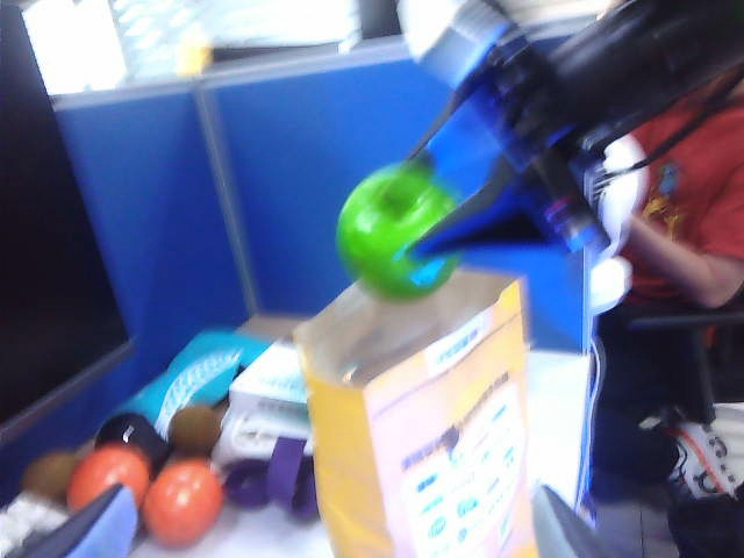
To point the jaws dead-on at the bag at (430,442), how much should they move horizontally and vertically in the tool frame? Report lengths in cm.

Right 3.7 centimetres and down 16.3 centimetres.

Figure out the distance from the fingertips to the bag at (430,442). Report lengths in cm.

23.8 centimetres.

